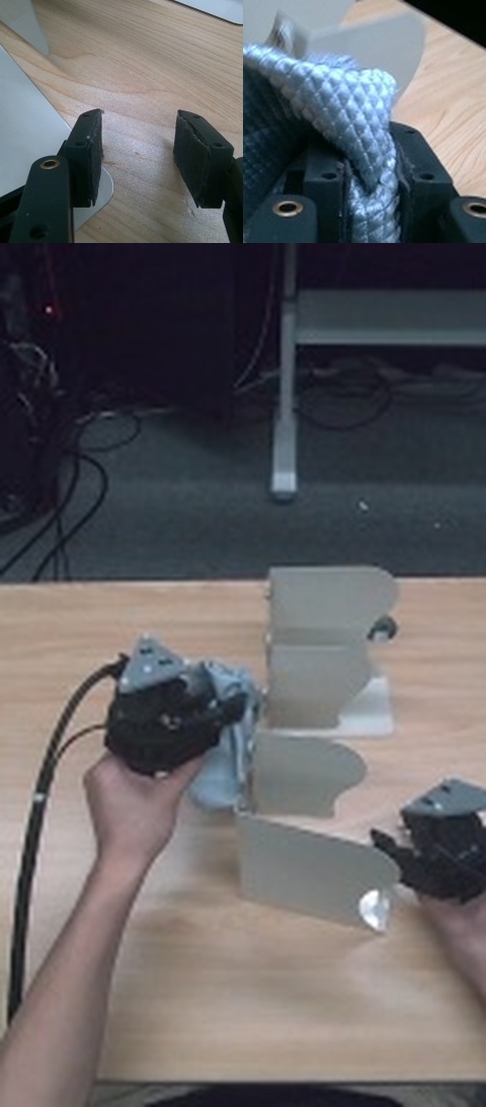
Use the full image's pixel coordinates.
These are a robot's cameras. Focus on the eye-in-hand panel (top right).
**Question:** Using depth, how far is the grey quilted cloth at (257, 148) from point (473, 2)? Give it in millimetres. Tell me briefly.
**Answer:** roughly 1097 millimeters

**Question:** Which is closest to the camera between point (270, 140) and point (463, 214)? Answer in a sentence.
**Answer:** Point (463, 214) is closest.

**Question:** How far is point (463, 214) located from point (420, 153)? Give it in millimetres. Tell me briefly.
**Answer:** About 22 millimeters.

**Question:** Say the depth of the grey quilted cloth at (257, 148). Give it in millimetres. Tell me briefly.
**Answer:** Roughly 100 millimeters.

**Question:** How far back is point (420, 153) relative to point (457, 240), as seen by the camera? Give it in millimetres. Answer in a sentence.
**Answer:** Point (420, 153) is farther by 23 millimeters.

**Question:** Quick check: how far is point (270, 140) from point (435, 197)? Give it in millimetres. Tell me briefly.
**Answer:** 48 millimeters

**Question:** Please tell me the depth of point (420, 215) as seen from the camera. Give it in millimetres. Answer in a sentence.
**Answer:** The camera is 79 millimeters from point (420, 215).

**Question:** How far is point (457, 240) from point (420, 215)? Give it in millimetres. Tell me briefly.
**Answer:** approx 12 millimeters

